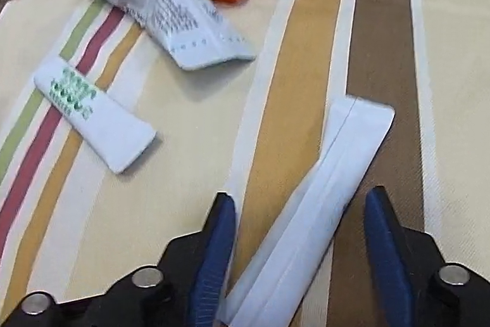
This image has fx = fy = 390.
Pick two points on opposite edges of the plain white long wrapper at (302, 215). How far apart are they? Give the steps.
Physical size ≈ 1.9 cm
Opposite edges: (284, 206), (334, 231)
Size in pixels = √((334 - 284)² + (231 - 206)²) = 56 px
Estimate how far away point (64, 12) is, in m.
0.215
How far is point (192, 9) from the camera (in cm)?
16.4
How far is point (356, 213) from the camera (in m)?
0.126
